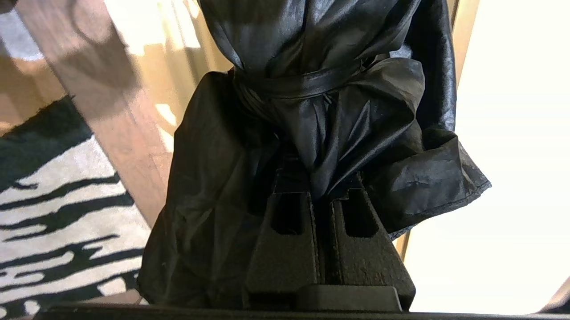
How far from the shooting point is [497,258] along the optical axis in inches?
13.04

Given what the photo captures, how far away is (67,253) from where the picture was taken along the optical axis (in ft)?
2.419

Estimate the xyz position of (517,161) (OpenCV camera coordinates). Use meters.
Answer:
(0.195, 0.000, 0.240)

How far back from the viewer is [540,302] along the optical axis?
0.446 m

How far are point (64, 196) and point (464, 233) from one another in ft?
2.528

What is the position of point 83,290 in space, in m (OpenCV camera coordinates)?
(-0.589, 0.374, 0.826)

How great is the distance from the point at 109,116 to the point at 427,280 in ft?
2.020

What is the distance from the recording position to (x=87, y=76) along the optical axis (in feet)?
1.719

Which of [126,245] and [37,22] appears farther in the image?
[126,245]

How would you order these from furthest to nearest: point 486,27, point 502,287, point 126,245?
point 126,245, point 502,287, point 486,27

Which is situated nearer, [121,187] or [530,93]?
[530,93]

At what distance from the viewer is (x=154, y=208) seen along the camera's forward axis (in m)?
0.723

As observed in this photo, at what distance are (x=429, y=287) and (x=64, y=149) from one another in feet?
2.284

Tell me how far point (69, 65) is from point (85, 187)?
0.277 m

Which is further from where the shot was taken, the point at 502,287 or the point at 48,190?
the point at 48,190

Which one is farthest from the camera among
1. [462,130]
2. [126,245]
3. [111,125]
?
[126,245]

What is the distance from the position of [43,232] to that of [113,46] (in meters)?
0.501

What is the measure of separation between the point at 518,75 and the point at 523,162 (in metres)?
0.093

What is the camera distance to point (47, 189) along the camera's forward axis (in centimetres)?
62.8

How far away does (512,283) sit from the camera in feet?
1.256

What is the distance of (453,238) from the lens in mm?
286

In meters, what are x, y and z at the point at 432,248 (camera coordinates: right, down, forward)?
(0.148, 0.088, 0.289)

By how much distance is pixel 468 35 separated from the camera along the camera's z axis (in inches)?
6.54
